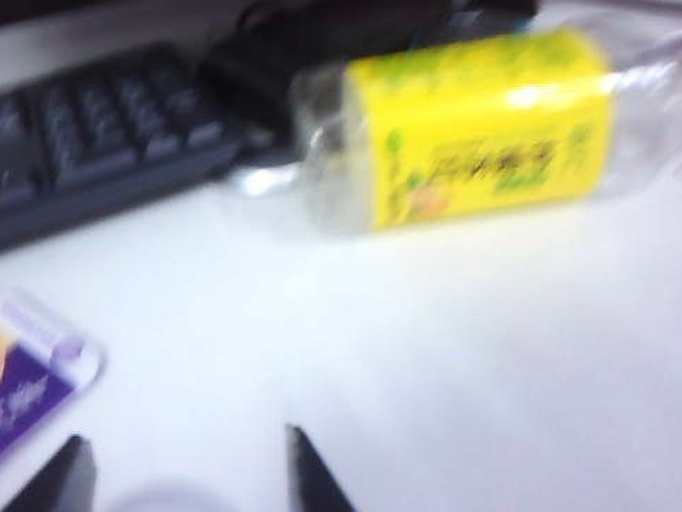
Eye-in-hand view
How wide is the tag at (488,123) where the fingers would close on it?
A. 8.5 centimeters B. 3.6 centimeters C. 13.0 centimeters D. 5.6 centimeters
A. 8.5 centimeters

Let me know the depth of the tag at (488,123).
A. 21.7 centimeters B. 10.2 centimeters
A. 21.7 centimeters

